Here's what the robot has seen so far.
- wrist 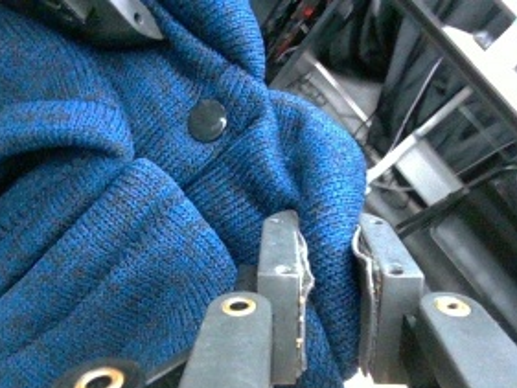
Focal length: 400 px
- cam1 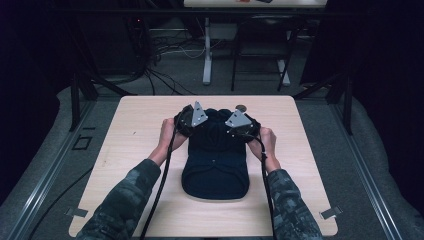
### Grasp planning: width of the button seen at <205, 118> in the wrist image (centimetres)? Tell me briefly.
Best guess: 1.1 cm.

